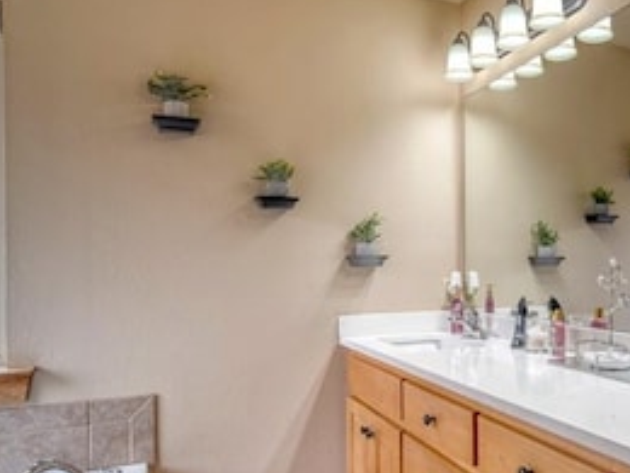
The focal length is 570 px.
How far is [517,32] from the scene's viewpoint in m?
2.07

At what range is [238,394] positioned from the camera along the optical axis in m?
2.28

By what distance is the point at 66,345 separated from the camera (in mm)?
2163

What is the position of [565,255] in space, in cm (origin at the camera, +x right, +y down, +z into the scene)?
(90, 7, 189)

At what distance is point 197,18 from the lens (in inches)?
91.9

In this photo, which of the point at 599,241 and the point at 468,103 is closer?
the point at 599,241

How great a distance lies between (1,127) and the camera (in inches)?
85.9

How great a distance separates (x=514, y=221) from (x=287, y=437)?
48.8 inches

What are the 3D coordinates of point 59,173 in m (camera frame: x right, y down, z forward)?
(-0.78, -0.19, 2.19)

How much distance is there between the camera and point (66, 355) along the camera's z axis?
2160 millimetres

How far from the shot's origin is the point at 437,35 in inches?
102

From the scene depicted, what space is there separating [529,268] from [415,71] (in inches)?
40.5

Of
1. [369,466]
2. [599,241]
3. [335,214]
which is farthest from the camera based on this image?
[335,214]

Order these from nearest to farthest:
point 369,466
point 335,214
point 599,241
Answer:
point 599,241, point 369,466, point 335,214

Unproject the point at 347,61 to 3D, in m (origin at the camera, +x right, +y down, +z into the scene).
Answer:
(0.18, -0.71, 2.47)

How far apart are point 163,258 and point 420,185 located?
3.48ft

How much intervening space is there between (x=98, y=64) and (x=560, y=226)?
1687 millimetres

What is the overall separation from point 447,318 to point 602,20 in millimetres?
1354

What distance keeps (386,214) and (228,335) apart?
80cm

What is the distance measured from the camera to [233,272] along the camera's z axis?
7.60ft

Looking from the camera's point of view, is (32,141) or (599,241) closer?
(599,241)

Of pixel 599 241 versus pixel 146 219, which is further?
pixel 146 219

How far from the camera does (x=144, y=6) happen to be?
7.53 feet
